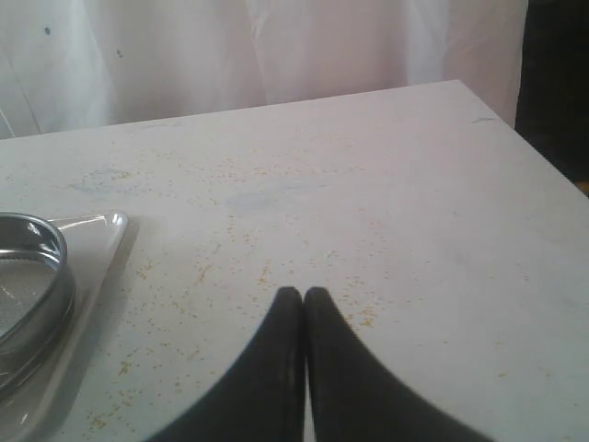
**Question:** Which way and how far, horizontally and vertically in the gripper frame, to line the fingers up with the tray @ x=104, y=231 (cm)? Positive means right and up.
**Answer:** (-18.7, -11.3)

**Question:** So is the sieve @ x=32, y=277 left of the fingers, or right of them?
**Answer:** left

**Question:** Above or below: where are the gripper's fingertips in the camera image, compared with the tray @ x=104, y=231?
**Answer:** Below.

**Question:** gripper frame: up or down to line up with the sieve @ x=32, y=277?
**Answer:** down

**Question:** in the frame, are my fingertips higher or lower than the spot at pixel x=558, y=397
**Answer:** Higher.

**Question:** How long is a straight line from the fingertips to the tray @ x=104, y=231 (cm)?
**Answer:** 38.6

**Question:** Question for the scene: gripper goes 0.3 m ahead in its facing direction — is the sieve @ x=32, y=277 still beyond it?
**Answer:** No.

